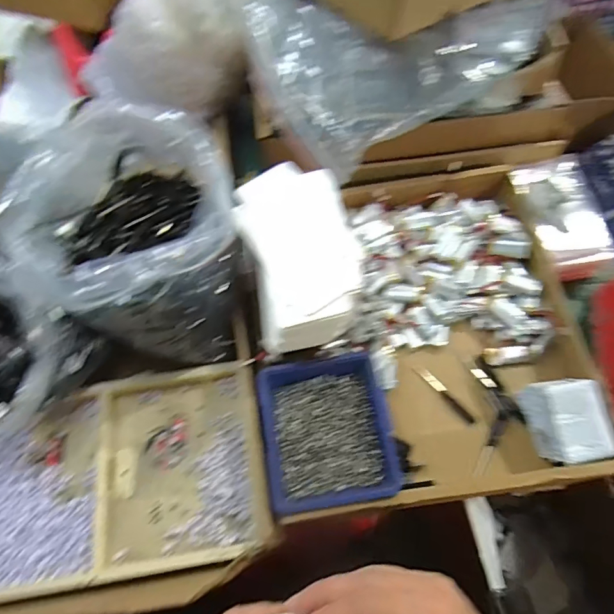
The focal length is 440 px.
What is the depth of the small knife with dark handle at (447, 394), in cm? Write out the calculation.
Opposite edges: (419, 368), (474, 423)
Actual span ≈ 8.8 cm
Span in the image = √((474 − 419)² + (423 − 368)²) = 78 px
Depth = focal length × actual span ÷ span in the image = 440 × 8.8 ÷ 78 = 49.6 cm
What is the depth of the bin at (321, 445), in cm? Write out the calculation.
Opposite edges: (312, 360), (340, 506)
Actual span ≈ 15.6 cm
Span in the image = √((340 − 312)² + (506 − 360)²) = 149 px
Depth = focal length × actual span ÷ span in the image = 440 × 15.6 ÷ 149 = 46.1 cm
